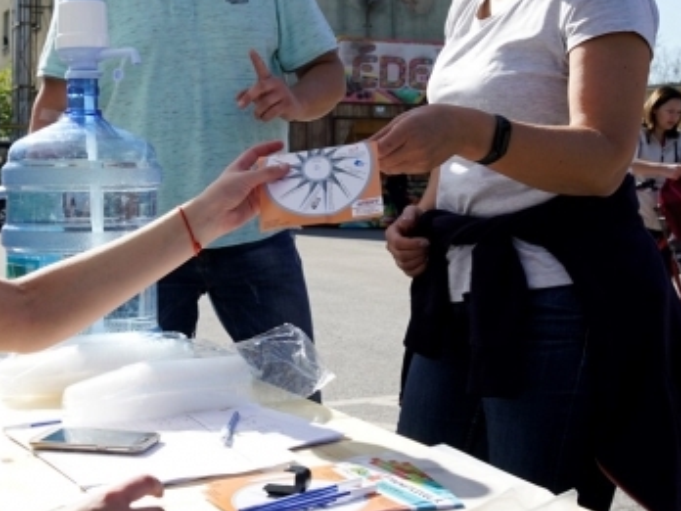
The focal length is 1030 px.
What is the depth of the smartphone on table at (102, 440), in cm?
154.3
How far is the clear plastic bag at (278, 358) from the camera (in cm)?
209.8
